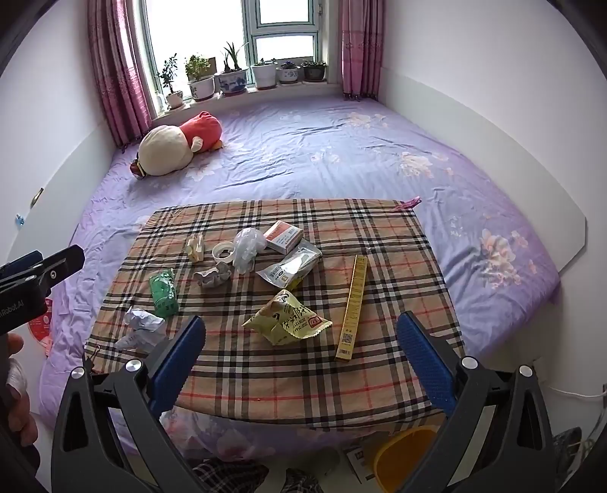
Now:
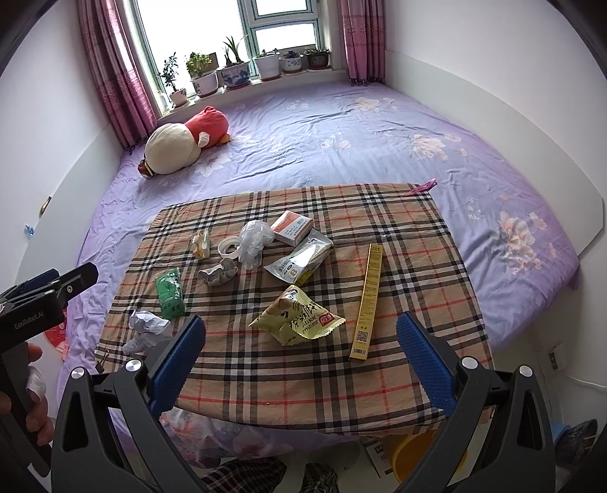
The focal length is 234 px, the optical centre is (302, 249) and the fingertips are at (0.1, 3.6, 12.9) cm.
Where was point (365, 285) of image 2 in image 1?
[350, 292]
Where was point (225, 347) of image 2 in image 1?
[217, 346]
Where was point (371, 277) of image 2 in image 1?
[356, 286]
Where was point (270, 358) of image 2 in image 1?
[261, 357]
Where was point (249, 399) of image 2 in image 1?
[240, 395]
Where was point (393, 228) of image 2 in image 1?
[378, 241]
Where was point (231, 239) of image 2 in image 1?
[225, 244]
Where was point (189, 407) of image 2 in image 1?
[182, 402]
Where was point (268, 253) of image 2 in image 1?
[260, 259]
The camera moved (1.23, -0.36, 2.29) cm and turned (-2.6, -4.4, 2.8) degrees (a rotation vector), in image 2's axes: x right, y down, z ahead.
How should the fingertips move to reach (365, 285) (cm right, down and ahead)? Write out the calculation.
In image 1: (350, 292)
Lens distortion: small
With the camera's turn undone = (350, 292) rotated by (2.6, 4.4, -2.8) degrees = (370, 279)
Disparity in y = 279 − 285 = -6 px, too small to triangulate
Depth by eye ≈ 26.7 cm
Right of the camera ≈ 7.4 cm
Down from the camera ≈ 4.3 cm
Offset = (right, down, depth) − fingertips = (7.4, 4.3, 26.7) − (0.1, 3.6, 12.9) = (7.3, 0.7, 13.8) cm
Would closing now pinch that exact spot? no
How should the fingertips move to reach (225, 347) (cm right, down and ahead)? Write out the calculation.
In image 1: (217, 346)
Lens distortion: large, but it has little effect on this depth
With the camera's turn undone = (217, 346) rotated by (2.6, 4.4, -2.8) degrees = (242, 335)
Disparity in x = 242 − 225 = 17 px
Pixels from centre = 242 − 302 = -60 px
Depth = (focal length × move right − pixels from centre × move ahead) ÷ disparity = (234 × 1.23 − (-60) × 2.29) ÷ 17 = (287.82 − (-137.4)) ÷ 17 = 425.22 ÷ 17 = 25.0 cm
Right of the camera ≈ -9.3 cm
Down from the camera ≈ 11.7 cm
Offset = (right, down, depth) − fingertips = (-9.3, 11.7, 25.0) − (0.1, 3.6, 12.9) = (-9.4, 8.1, 12.1) cm
Would closing now pinch that exact spot? no
